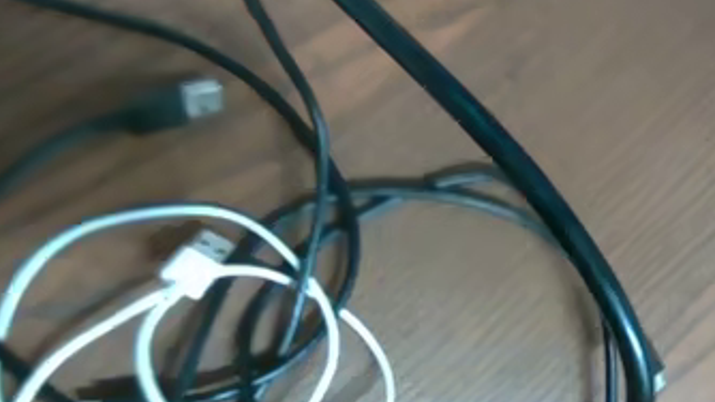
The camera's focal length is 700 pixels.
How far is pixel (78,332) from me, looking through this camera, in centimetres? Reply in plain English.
Measured from the camera, pixel (78,332) is 24.0 centimetres away.
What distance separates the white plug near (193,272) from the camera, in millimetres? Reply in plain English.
The white plug near (193,272) appears at a camera distance of 236 millimetres.
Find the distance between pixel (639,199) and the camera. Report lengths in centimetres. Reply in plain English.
Pixel (639,199) appears at a camera distance of 29.2 centimetres.
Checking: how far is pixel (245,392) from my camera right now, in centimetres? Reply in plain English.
In camera coordinates, pixel (245,392) has a depth of 24.3 centimetres.
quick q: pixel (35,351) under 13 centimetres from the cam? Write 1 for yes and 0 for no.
0
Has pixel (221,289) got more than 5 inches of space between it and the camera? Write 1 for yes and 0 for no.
1
